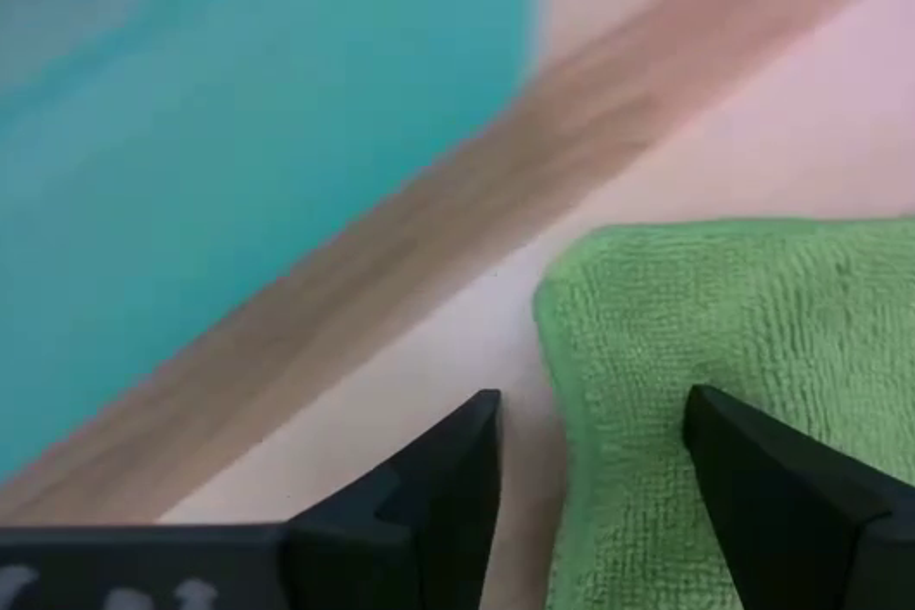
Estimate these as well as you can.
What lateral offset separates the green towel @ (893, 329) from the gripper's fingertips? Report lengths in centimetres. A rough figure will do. right: 6
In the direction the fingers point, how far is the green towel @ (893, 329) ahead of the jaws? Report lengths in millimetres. 7
